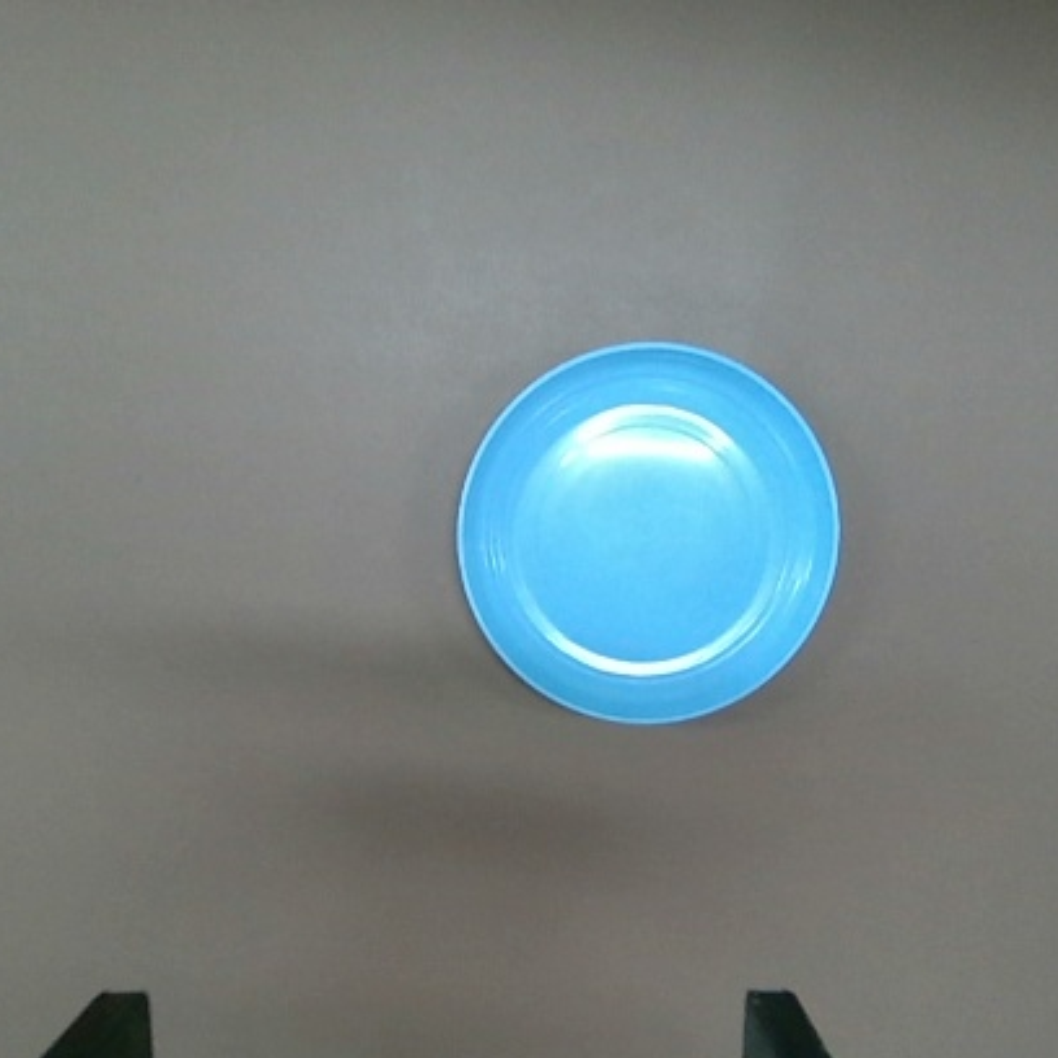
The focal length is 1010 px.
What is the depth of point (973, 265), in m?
0.523
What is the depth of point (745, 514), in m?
0.537
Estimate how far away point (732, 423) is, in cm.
52.6
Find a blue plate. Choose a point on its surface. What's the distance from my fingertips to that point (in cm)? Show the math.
Where the fingertips would meet: pixel (450, 1013), depth ≈ 16.4 cm
Blue plate: pixel (646, 504), depth ≈ 53.8 cm
Forward = object depth - fingertip depth = 53.8 - 16.4 = 37.4 cm
Right of the fingertips ≈ 8.2 cm
Down from the fingertips ≈ -13.1 cm
Total distance = sqrt(forward^2 + right^2 + down^2) = sqrt(37.4^2 + 8.2^2 + (-13.1)^2) = 40.5 cm
